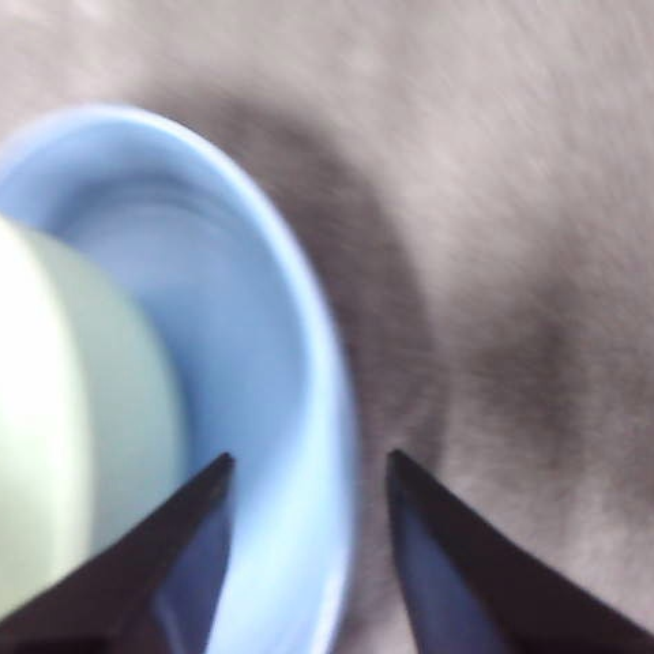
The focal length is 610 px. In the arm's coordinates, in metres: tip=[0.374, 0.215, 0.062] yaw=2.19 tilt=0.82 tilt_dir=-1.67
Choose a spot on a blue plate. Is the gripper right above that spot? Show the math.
Blue plate: at (116, 180)
Where the gripper would land: (403, 461)
Error right in the image ≈ -0.089 m
Error up in the image ≈ 0.084 m
Image right, in the arm's axes = (cos(yaw), sin(yaw)) = (cos(2.19), sin(2.19)) = (-0.580, 0.814)
Image up, in the arm's axes = (-sin(yaw), cos(yaw)) = (-0.814, -0.580)
Move = error right * image right + error up * image up = -0.089 * (-0.580, 0.814) + 0.084 * (-0.814, -0.580) = (-0.017, -0.121) m
Target = tip + move = (0.374, 0.215) + (-0.017, -0.121) = (0.357, 0.094) m
Distance to move = sqrt((-0.017)^2 + (-0.121)^2) = 0.122 m
Lined up (within 0.02 m)? 0.122 >= 0.02, so no
